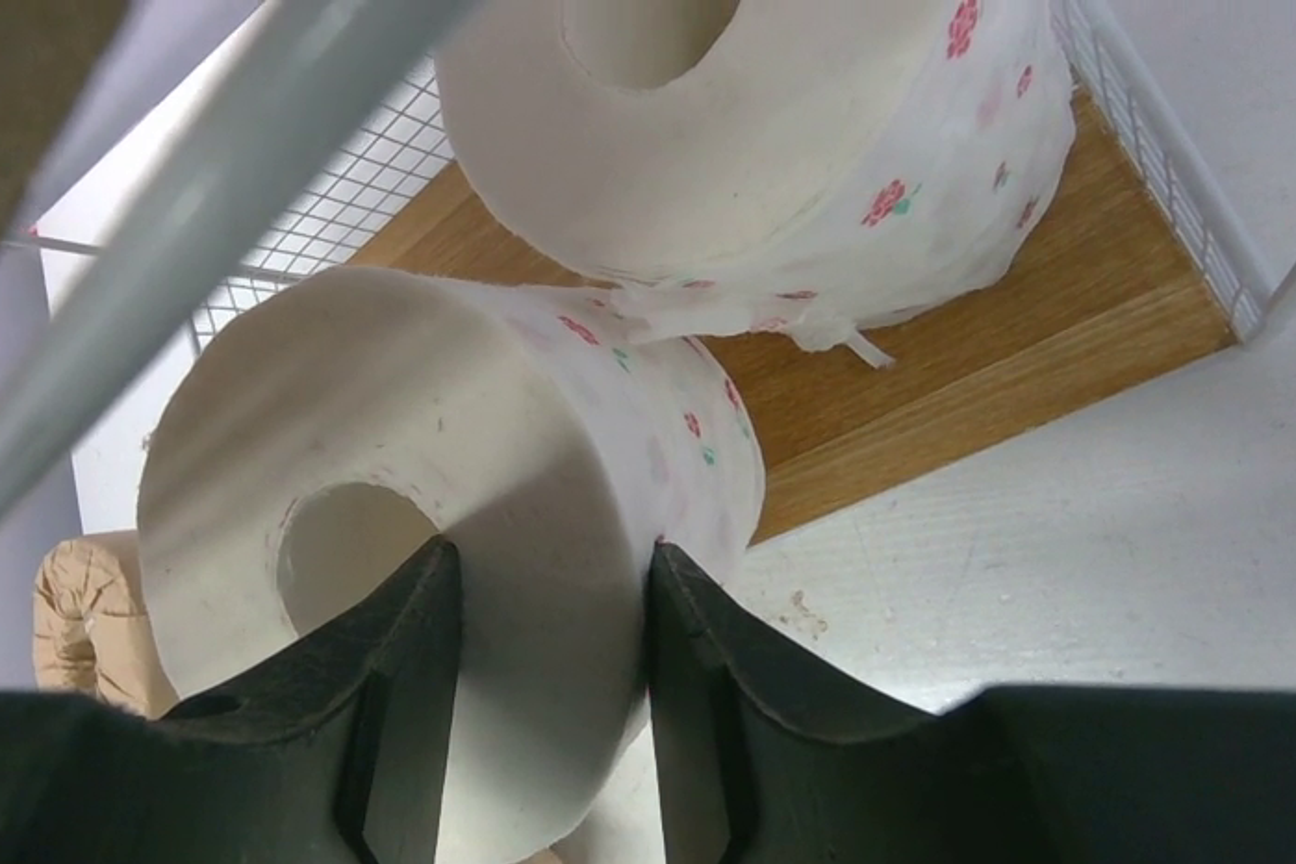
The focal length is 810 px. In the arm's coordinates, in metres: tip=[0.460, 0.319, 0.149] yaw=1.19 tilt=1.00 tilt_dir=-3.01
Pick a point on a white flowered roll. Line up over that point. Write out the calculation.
White flowered roll: at (406, 406)
Going straight down, the gripper lands at: (744, 500)
Gap right in the picture ≈ -0.009 m
Gap up in the picture ≈ 0.025 m
Picture right, in the arm's axes = (cos(yaw), sin(yaw)) = (cos(1.19), sin(1.19)) = (0.372, 0.928)
Picture up, in the arm's axes = (-sin(yaw), cos(yaw)) = (-0.928, 0.372)
Move = gap right * picture right + gap up * picture up = -0.009 * (0.372, 0.928) + 0.025 * (-0.928, 0.372) = (-0.027, 0.001) m
Target = tip + move = (0.460, 0.319) + (-0.027, 0.001) = (0.433, 0.320) m
Length of the move = sqrt((-0.027)^2 + 0.001^2) = 0.027 m
Already lined up (within 0.02 m)? 0.027 >= 0.02, so no
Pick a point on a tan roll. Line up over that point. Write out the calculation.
Tan roll: at (101, 612)
Going straight down, the gripper lands at: (744, 500)
Gap right in the picture ≈ -0.241 m
Gap up in the picture ≈ -0.055 m
Picture right, in the arm's axes = (cos(yaw), sin(yaw)) = (cos(1.19), sin(1.19)) = (0.372, 0.928)
Picture up, in the arm's axes = (-sin(yaw), cos(yaw)) = (-0.928, 0.372)
Move = gap right * picture right + gap up * picture up = -0.241 * (0.372, 0.928) + (-0.055) * (-0.928, 0.372) = (-0.039, -0.244) m
Target = tip + move = (0.460, 0.319) + (-0.039, -0.244) = (0.421, 0.075) m
Length of the move = sqrt((-0.039)^2 + (-0.244)^2) = 0.247 m
Already lined up (within 0.02 m)? 0.247 >= 0.02, so no
